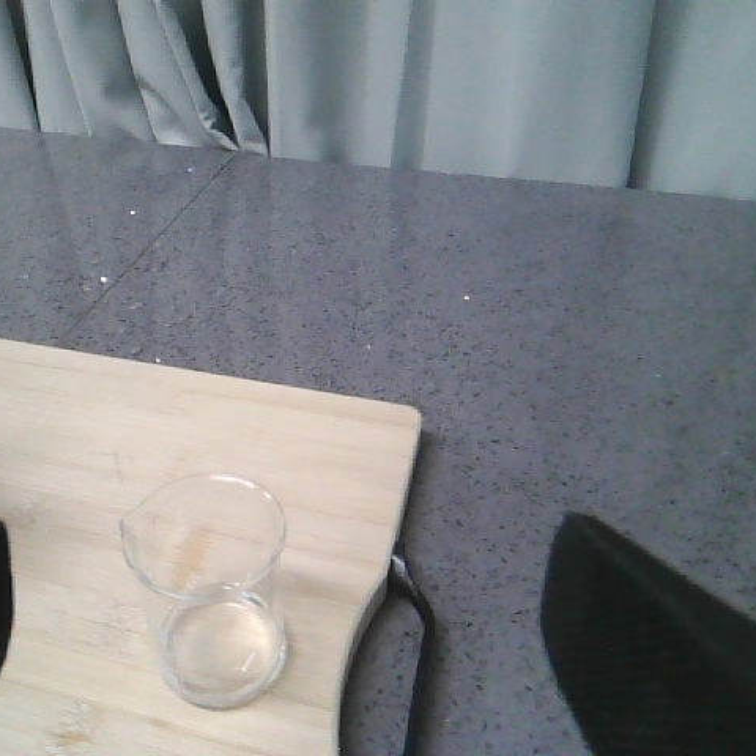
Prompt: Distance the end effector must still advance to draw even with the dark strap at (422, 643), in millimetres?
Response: ~120 mm

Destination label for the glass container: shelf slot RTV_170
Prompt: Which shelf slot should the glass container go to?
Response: RTV_170

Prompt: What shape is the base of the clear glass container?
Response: Round

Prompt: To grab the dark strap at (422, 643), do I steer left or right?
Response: right

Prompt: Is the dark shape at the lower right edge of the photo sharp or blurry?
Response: The dark shape at the lower right is blurry and out of focus.

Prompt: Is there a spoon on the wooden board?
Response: No, there isn't.

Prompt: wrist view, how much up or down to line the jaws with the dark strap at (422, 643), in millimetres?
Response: 116 mm down

